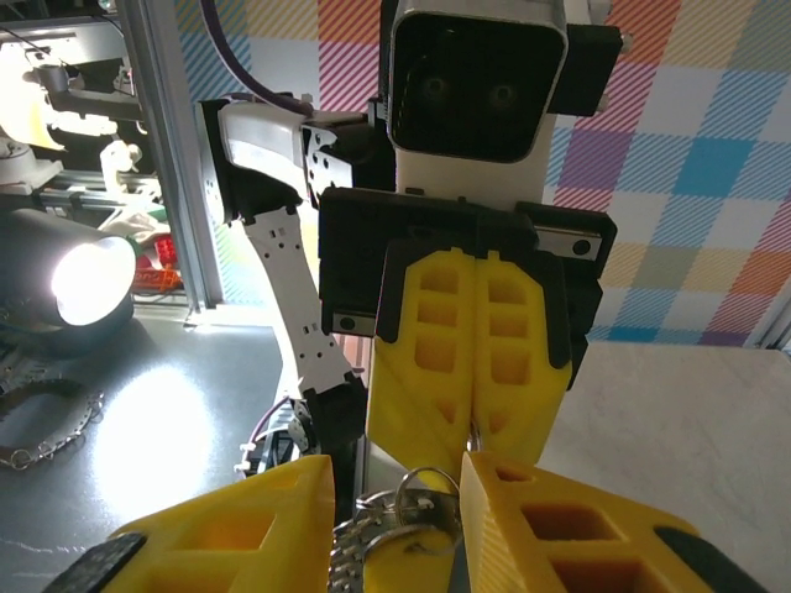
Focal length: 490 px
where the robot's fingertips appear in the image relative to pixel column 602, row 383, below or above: below
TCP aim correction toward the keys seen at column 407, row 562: right 3 mm, then down 35 mm
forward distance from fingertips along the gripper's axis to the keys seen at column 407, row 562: 7 mm
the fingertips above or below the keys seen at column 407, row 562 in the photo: above
